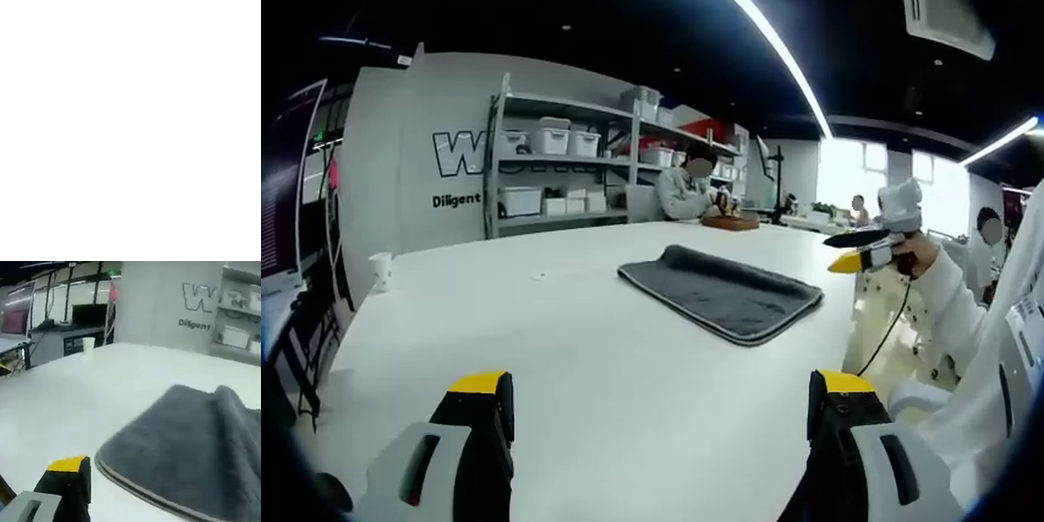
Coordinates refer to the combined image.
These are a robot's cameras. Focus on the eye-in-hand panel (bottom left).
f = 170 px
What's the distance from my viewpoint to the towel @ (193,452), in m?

0.268 metres, roughly.

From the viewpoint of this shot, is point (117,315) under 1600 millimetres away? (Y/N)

N.

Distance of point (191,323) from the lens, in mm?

Looks like 2486 millimetres.

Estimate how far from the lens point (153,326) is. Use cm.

Estimated at 268.3 centimetres.

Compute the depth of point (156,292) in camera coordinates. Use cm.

The camera is 242.5 centimetres from point (156,292).

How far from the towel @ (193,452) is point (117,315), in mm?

I get 2877 millimetres.

